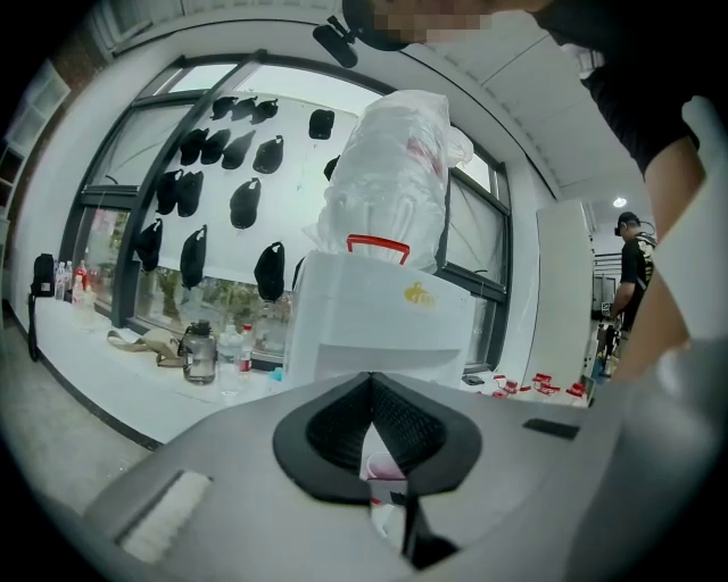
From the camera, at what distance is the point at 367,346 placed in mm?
188

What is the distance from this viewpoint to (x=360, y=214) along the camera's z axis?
0.267 m

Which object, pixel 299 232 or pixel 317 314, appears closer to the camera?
pixel 317 314

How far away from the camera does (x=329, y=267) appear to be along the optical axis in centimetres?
17.1

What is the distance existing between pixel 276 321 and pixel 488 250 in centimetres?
156.1

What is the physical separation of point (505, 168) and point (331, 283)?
2.355 meters

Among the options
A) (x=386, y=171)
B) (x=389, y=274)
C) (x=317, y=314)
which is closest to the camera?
(x=317, y=314)

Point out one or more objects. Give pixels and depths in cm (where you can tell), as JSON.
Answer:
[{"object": "counter", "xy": [125, 376]}, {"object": "white dispenser", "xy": [382, 324], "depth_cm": 19.4}, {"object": "person", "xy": [633, 266]}, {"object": "pink cup", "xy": [385, 466]}, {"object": "jug", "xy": [198, 354]}, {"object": "bagged bottle", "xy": [394, 169], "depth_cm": 25.5}]

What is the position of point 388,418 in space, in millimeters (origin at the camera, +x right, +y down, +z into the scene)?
(12, 74, 85)

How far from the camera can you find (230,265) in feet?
2.203

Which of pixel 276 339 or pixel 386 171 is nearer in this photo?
pixel 386 171

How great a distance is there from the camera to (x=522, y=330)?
3.584 ft

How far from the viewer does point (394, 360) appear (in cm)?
23.6

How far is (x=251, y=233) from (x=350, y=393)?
2.893 ft

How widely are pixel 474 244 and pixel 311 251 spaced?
133.2cm

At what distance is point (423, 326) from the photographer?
22.0 centimetres

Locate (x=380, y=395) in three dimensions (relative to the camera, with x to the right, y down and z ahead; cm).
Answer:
(0.8, 6.3, 9.3)

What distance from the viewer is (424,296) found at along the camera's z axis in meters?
0.220
